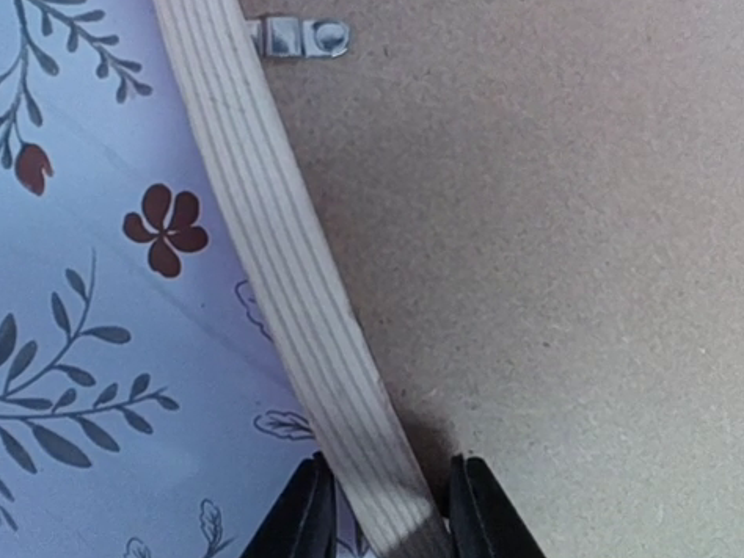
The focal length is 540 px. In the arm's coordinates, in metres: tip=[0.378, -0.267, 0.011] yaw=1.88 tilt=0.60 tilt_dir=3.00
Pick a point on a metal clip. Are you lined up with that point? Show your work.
Metal clip: pixel (278, 36)
Where the gripper would land if lowered vertically: (392, 480)
Gap right in the picture ~ -0.021 m
Gap up in the picture ~ 0.089 m
Picture right, in the arm's axes = (cos(yaw), sin(yaw)) = (cos(1.88), sin(1.88)) = (-0.304, 0.953)
Picture up, in the arm's axes = (-sin(yaw), cos(yaw)) = (-0.953, -0.304)
Move = gap right * picture right + gap up * picture up = -0.021 * (-0.304, 0.953) + 0.089 * (-0.953, -0.304) = (-0.078, -0.047) m
Goal = tip + move = (0.378, -0.267) + (-0.078, -0.047) = (0.300, -0.314) m
Length of the move = sqrt((-0.078)**2 + (-0.047)**2) = 0.091 m
Lined up (within 0.02 m)? 0.091 >= 0.02, so no
